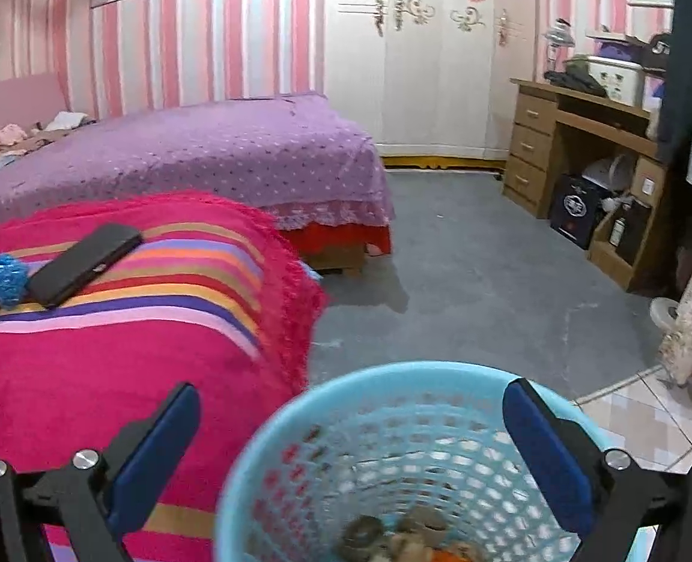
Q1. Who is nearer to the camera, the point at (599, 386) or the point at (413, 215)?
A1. the point at (599, 386)

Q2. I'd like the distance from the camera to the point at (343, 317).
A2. 1109 mm

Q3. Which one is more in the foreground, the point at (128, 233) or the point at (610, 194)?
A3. the point at (128, 233)

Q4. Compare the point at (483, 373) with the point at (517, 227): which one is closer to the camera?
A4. the point at (483, 373)

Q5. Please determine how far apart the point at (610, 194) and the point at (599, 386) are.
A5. 1049 mm

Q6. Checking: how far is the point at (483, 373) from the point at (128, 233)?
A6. 398 mm

